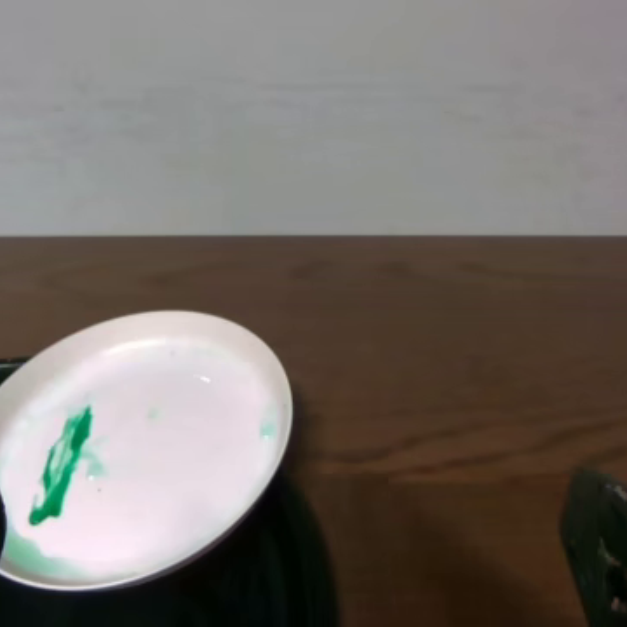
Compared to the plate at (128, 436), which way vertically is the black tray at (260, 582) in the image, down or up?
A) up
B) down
B) down
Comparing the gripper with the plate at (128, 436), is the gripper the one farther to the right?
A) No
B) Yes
B) Yes
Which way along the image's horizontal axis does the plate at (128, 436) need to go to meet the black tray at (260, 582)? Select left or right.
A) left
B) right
B) right
